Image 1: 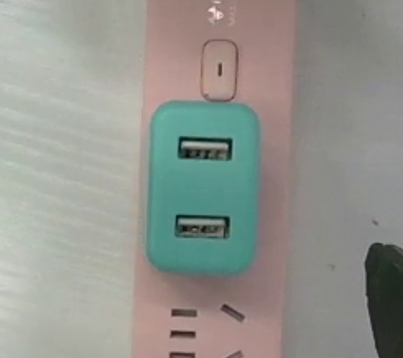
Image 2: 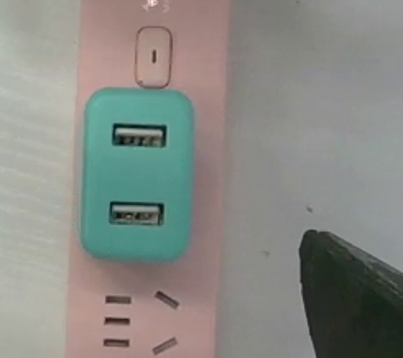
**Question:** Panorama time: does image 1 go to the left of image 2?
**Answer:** yes

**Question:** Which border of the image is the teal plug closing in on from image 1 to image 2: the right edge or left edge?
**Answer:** left edge

